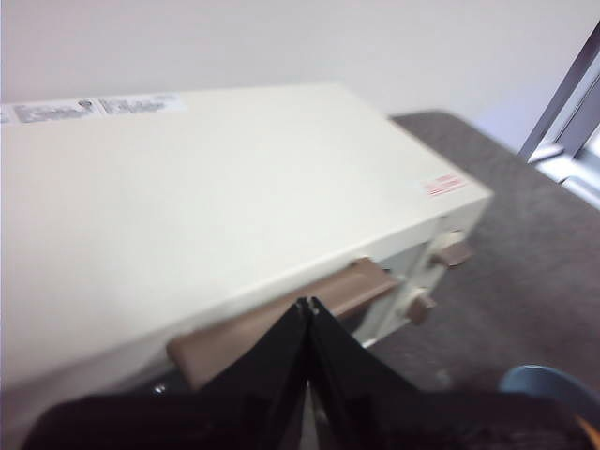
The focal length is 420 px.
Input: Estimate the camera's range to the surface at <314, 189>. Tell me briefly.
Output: Maybe 29.5 cm.
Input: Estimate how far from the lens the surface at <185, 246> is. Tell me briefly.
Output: Roughly 22.9 cm.
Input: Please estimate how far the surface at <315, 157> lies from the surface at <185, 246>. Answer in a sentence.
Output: They're about 13.8 cm apart.
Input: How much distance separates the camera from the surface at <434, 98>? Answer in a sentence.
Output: The depth is 101.7 cm.
